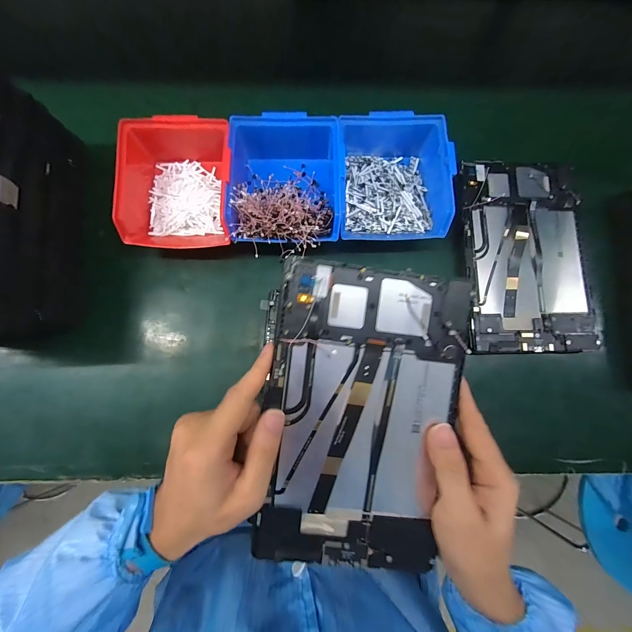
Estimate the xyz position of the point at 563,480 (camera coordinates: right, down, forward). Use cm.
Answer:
(80.9, 53.9, 96.5)

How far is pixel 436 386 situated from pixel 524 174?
1.059 feet

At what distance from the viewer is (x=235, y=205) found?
31.6cm

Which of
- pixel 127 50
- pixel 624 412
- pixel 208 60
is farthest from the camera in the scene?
pixel 208 60

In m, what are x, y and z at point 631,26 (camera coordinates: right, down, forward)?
(0.601, -0.552, 0.561)

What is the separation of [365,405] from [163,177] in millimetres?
364

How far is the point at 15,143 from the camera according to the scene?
11.04 inches

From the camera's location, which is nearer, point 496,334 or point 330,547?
point 330,547

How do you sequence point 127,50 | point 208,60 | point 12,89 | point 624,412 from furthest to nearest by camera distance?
1. point 208,60
2. point 127,50
3. point 624,412
4. point 12,89

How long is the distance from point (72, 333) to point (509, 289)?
520 mm

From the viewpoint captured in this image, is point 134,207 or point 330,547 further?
point 134,207

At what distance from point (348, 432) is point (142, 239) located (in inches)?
12.21

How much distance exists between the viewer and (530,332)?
1.119ft

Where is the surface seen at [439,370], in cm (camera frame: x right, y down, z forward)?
(9.9, 4.4, 23.6)

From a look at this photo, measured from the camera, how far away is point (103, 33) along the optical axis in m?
0.357

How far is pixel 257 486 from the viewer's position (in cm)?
20.4

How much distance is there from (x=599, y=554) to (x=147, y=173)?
3.484 feet

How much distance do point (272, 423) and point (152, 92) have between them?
1.540 feet

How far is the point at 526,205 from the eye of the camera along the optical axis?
361 mm

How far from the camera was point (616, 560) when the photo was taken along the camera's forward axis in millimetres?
601

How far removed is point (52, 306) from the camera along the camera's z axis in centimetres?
32.2

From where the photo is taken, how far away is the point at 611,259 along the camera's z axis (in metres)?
0.367
